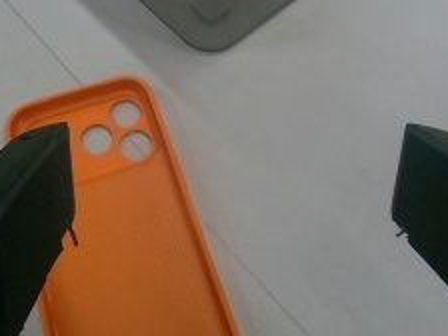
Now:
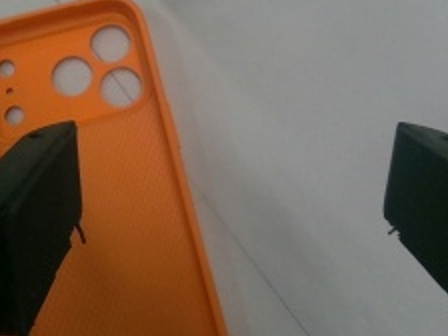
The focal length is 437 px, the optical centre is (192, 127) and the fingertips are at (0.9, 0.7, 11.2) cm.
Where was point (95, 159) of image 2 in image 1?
[118, 201]
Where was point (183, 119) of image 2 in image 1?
[186, 167]
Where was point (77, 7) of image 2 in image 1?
[98, 86]
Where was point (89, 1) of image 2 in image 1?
[108, 81]
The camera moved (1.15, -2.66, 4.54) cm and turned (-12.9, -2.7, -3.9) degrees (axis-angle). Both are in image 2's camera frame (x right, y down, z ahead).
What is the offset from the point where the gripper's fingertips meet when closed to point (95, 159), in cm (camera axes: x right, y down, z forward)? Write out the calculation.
Same point in image 1: (118, 201)
Lens distortion: small
Without the rotation = (118, 201) rotated by (12.9, 2.7, 3.9) degrees = (138, 97)
Shift in y = 97 - 159 = -62 px
Pixels from centre = 97 - 127 = -30 px
Depth = (focal length * move down - pixels from centre * move ahead) / shift = (437 * (-2.66) - (-30) * 4.54) / (-62) = (-1162.42 - (-136.2)) / (-62) = -1026.22 / (-62) = 16.6 cm
Right of the camera = (x - centre x) * depth / focal length = (95 - 192) * 16.6 / 437 = -3.7 cm
Down from the camera = (y - centre y) * depth / focal length = (159 - 127) * 16.6 / 437 = 1.2 cm
From the fingertips = (right, down, depth) - fingertips = (-3.7, 1.2, 16.6) - (0.9, 0.7, 11.2) = (-4.6, 0.5, 5.4) cm
If I closed now, would that point be between the fingertips? no
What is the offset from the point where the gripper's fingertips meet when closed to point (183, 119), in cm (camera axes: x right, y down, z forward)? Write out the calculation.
Same point in image 1: (186, 167)
Lens distortion: small
Without the rotation = (186, 167) rotated by (12.9, 2.7, 3.9) degrees = (207, 68)
Shift in y = 68 - 119 = -51 px
Pixels from centre = 68 - 127 = -59 px
Depth = (focal length * move down - pixels from centre * move ahead) / shift = (437 * (-2.66) - (-59) * 4.54) / (-51) = (-1162.42 - (-267.86)) / (-51) = -894.56 / (-51) = 17.5 cm
Right of the camera = (x - centre x) * depth / focal length = (183 - 192) * 17.5 / 437 = -0.4 cm
Down from the camera = (y - centre y) * depth / focal length = (119 - 127) * 17.5 / 437 = -0.3 cm
From the fingertips = (right, down, depth) - fingertips = (-0.4, -0.3, 17.5) - (0.9, 0.7, 11.2) = (-1.3, -1.0, 6.3) cm
If I closed now, would that point be between the fingertips? no
